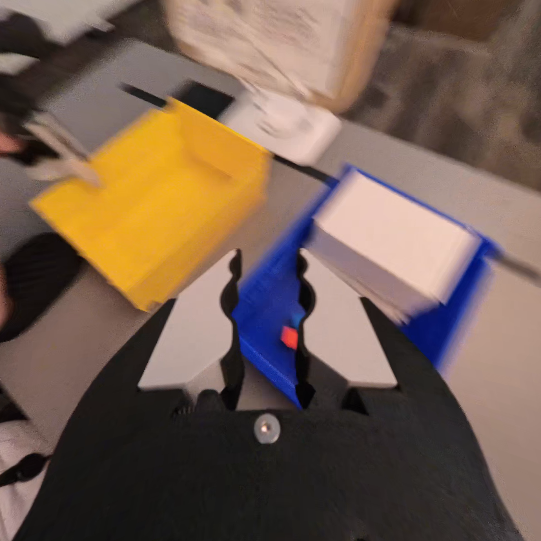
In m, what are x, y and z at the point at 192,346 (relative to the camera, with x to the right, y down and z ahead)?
(-0.025, 0.025, 0.073)

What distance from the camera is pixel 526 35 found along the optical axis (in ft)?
5.935

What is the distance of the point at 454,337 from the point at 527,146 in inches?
77.28

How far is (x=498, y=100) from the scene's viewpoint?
1.543 metres

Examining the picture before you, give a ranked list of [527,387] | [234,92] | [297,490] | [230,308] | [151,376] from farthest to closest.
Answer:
[234,92]
[527,387]
[230,308]
[151,376]
[297,490]

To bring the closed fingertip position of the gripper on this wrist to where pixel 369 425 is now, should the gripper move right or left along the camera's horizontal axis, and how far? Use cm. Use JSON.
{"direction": "right", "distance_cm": 2.4}

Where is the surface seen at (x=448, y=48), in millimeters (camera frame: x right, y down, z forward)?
(1403, -1748, 1790)

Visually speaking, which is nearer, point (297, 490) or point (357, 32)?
point (297, 490)

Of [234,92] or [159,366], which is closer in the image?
[159,366]

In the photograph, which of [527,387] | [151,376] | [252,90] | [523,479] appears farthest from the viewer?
[252,90]

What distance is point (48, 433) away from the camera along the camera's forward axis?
0.305 m

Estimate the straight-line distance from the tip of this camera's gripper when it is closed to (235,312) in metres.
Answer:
0.158

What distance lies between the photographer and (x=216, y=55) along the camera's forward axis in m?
0.366

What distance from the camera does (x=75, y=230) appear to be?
37.8 centimetres

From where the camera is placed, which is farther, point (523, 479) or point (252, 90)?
point (252, 90)

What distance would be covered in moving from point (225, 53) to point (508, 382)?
63.3 cm

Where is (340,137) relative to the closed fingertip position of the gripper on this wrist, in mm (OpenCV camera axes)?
(152, -272, 335)

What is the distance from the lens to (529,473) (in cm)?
26.8

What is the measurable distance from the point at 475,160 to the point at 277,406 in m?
1.814

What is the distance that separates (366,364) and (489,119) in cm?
222.9

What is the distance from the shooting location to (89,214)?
1.253ft

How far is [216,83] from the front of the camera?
22.53 inches

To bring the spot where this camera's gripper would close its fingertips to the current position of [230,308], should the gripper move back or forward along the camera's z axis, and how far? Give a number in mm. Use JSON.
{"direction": "back", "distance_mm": 46}

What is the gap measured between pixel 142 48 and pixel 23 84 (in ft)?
7.351

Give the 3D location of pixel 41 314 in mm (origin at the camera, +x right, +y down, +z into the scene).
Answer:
(-369, 71, 367)

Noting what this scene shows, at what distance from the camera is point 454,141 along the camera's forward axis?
4.661ft

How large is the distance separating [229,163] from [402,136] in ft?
5.030
